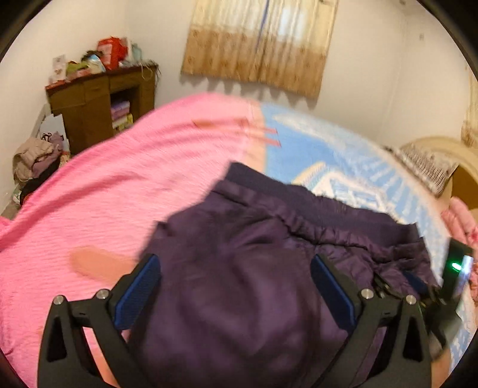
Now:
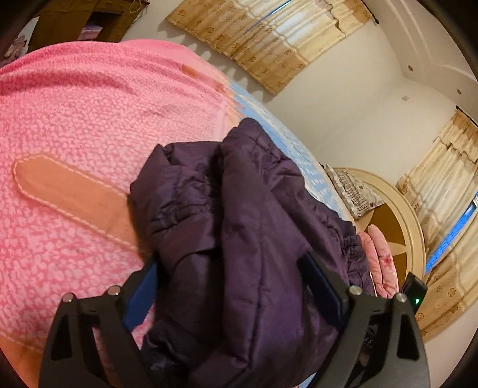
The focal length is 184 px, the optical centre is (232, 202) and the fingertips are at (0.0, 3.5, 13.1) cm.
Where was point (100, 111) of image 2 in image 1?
[117, 206]
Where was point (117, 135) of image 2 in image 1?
[131, 220]
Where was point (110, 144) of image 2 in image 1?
[126, 228]
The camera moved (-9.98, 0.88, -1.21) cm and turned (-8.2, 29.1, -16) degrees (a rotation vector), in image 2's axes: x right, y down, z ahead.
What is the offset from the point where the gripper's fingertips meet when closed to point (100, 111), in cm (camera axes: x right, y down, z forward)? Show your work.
In image 1: (117, 206)
Lens distortion: significant, but it mostly cancels in the depth
With the camera's turn undone = (117, 206) rotated by (8.2, -29.1, 16) degrees = (-96, 94)
Shift in x = -96 − 100 = -196 px
Pixels from centre = -96 − 232 = -328 px
Depth = (focal length × move right − pixels from centre × move ahead) ÷ shift = (184 × (-9.98) − (-328) × (-1.21)) ÷ (-196) = (-1836.32 − 396.88) ÷ (-196) = -2233.2 ÷ (-196) = 11.4 cm
Right of the camera ≈ -11.5 cm
Down from the camera ≈ -8.0 cm
From the fingertips = (right, down, depth) − fingertips = (-11.5, -8.0, 11.4) − (0.0, 3.5, 13.1) = (-11.5, -11.5, -1.7) cm
Is that point where the fingertips would close? no
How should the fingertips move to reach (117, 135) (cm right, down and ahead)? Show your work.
In image 1: (131, 220)
Lens distortion: significant, but it mostly cancels in the depth
With the camera's turn undone = (131, 220) rotated by (8.2, -29.1, 16) degrees = (-59, 130)
Shift in x = -59 − 117 = -176 px
Pixels from centre = -59 − 232 = -291 px
Depth = (focal length × move right − pixels from centre × move ahead) ÷ shift = (184 × (-9.98) − (-291) × (-1.21)) ÷ (-176) = (-1836.32 − 352.11) ÷ (-176) = -2188.43 ÷ (-176) = 12.4 cm
Right of the camera ≈ -9.6 cm
Down from the camera ≈ -5.6 cm
From the fingertips = (right, down, depth) − fingertips = (-9.6, -5.6, 12.4) − (0.0, 3.5, 13.1) = (-9.6, -9.1, -0.7) cm
Is that point where the fingertips would close? no
